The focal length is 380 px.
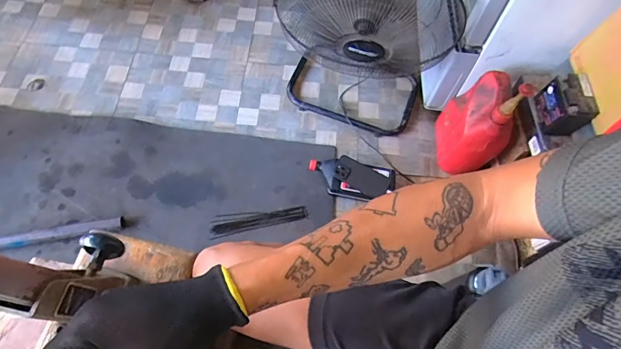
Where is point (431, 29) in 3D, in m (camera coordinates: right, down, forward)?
(0.325, -0.389, 1.028)

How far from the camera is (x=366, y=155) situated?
4.083 feet

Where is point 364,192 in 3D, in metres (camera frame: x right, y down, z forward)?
(0.157, 0.052, 1.111)

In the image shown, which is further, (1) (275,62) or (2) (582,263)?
(1) (275,62)

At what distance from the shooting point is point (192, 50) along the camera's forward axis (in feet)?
4.487

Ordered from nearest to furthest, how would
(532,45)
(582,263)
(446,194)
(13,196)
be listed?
(582,263) → (446,194) → (532,45) → (13,196)

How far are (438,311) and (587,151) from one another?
308mm

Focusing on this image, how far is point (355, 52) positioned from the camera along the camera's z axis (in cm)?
101.4

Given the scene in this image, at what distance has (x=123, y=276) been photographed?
1.810 ft

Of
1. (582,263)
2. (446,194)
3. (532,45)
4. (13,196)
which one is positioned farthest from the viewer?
(13,196)

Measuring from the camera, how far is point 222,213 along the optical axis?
3.665 feet

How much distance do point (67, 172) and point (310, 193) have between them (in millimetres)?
724

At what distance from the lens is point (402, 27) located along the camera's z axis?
103.0 cm

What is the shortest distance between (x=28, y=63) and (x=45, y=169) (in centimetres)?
43.8

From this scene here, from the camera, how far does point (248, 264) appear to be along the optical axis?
0.308 metres

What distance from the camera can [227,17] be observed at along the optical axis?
1454mm

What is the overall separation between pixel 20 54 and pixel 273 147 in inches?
37.28

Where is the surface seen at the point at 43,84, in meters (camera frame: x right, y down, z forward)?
(-0.898, -0.301, 1.284)

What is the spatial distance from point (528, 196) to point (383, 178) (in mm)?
835

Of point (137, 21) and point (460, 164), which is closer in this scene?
point (460, 164)

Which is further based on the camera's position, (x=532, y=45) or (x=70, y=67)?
(x=70, y=67)

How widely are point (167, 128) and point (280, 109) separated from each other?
372 mm

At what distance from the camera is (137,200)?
1114 mm
